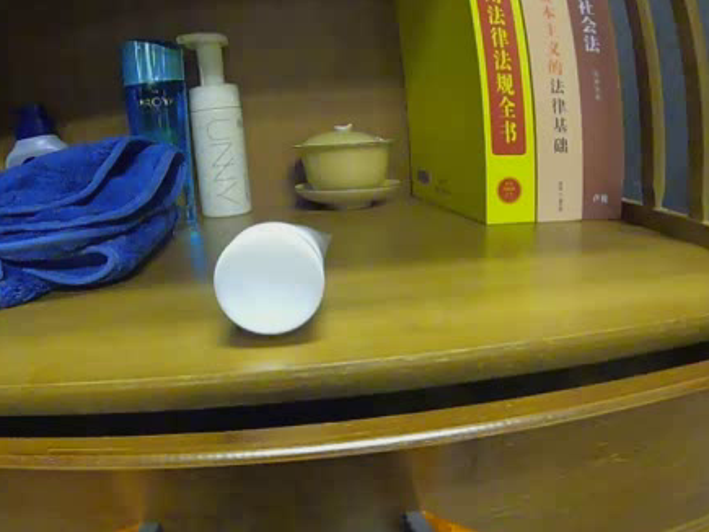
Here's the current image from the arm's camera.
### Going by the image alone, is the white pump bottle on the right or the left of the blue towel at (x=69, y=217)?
right

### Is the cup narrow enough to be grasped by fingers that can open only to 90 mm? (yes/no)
yes

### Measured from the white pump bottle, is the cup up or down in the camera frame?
down

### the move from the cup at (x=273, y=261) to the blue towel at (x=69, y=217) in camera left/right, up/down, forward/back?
108 mm to the left, then 38 mm up, then 78 mm forward

